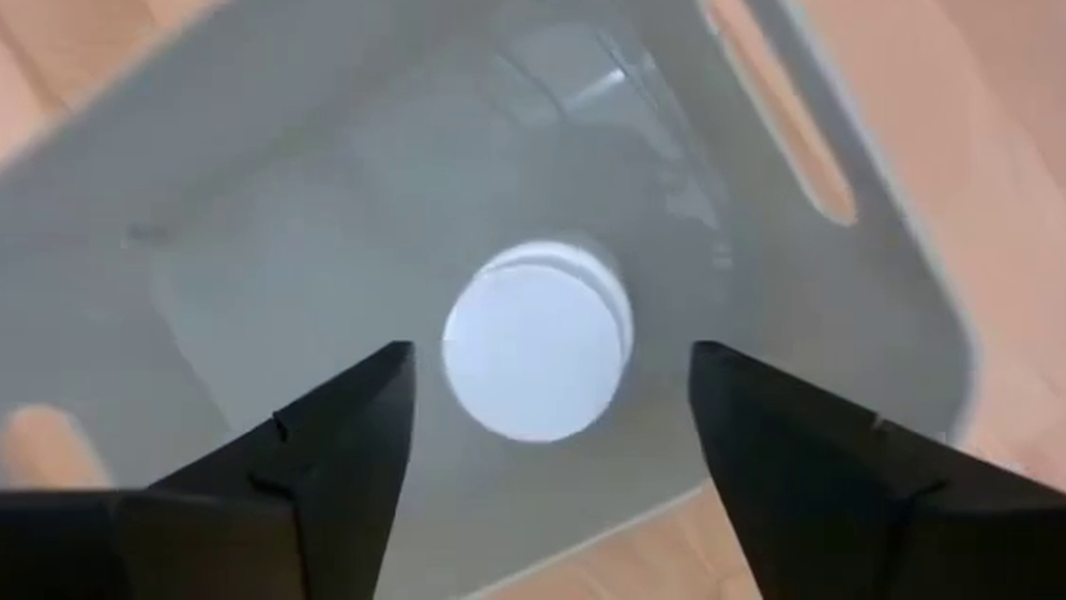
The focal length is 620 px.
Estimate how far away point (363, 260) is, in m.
0.196
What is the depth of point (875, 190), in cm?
10.4
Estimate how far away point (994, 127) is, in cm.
16.6
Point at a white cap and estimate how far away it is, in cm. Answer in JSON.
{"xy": [535, 350], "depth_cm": 11.3}
